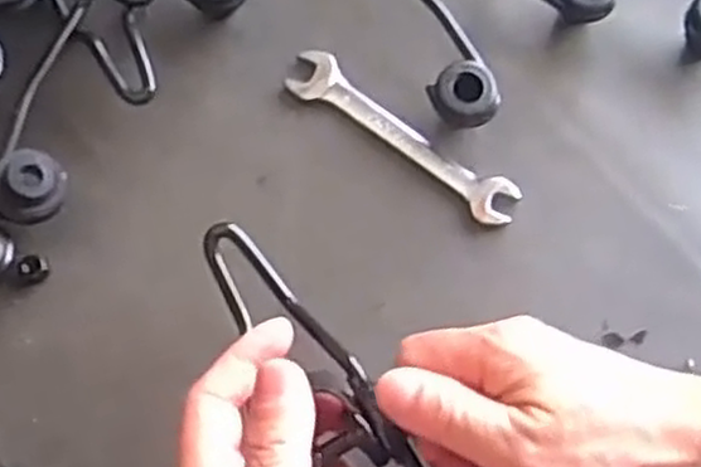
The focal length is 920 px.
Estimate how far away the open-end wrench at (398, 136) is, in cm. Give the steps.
Edges: (294, 66), (512, 216)
True span across the line of sight ≈ 14.0 cm
Span in the image = √((512 - 294)² + (216 - 66)²) = 265 px
Distance = focal length × true span / span in the image = 920 × 14.0 / 265 = 48.6 cm
